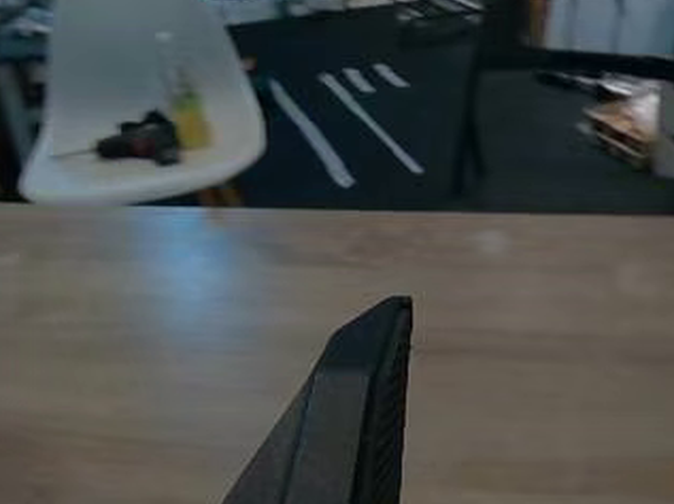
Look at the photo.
Is the surface at <575, 447> in front of the surface at <194, 177>, as seen from the camera? (yes/no) Yes.
Tell which is farther away: the surface at <71, 490> or the surface at <519, 32>. surface at <519, 32>
The surface at <624, 35> is it farther from camera than the surface at <543, 266>? (yes/no) Yes.
At what distance from the camera does the surface at <528, 45> appear, in inches? No need to be exact. Leave out the unit. 50
